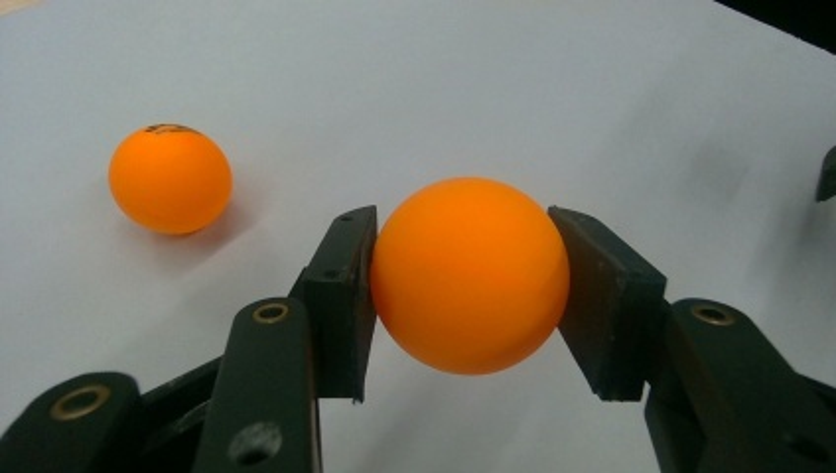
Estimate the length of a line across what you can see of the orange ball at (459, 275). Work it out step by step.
Actual span ~ 4.0 cm
Edge pixels: (371, 275), (568, 275)
Apparent span = 568 - 371 = 197 px
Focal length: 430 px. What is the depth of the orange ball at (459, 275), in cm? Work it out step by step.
Depth = focal length * actual span / apparent span = 430 * 4.0 / 197 = 8.7 cm
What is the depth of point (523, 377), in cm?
15.9
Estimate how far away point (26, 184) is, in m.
0.172
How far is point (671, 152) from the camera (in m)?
0.240
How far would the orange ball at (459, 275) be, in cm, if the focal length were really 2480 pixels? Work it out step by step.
Depth = focal length * actual span / apparent span = 2480 * 4.0 / 197 = 50.4 cm
